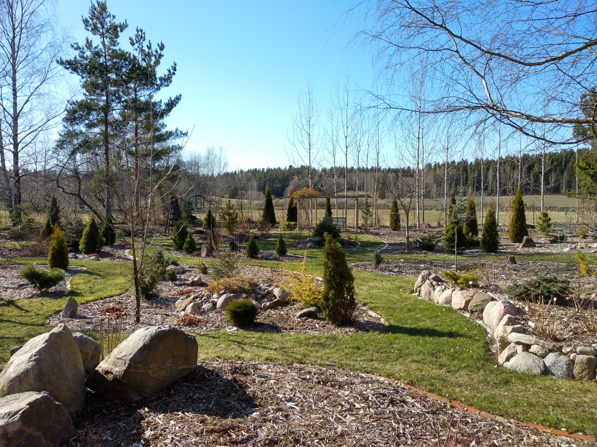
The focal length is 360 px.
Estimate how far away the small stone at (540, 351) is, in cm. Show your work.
Opposite edges: (530, 346), (547, 355)
Physical span ≈ 23.2 cm
Span in pixels = √((547 - 530)² + (355 - 346)²) = 19 px
Depth = focal length × physical span / span in pixels = 360 × 23.2 / 19 = 439.6 cm
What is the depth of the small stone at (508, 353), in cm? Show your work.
Opposite edges: (498, 361), (516, 345)
Physical span ≈ 30.7 cm
Span in pixels = √((516 - 498)² + (361 - 345)²) = 24 px
Depth = focal length × physical span / span in pixels = 360 × 30.7 / 24 = 460.5 cm
